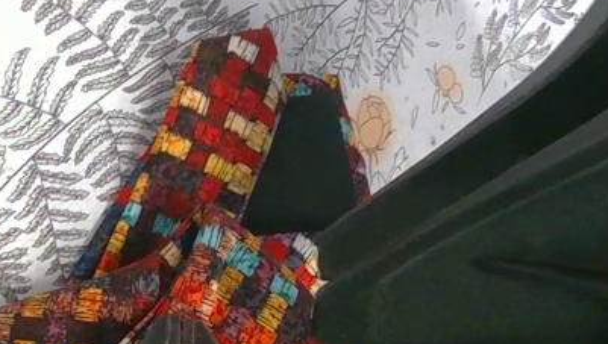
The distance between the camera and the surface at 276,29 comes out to 21.8 cm.
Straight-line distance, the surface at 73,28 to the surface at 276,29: 6.9 cm.
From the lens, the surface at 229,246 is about 15.6 cm away.
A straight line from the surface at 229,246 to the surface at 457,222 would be 5.5 cm long.
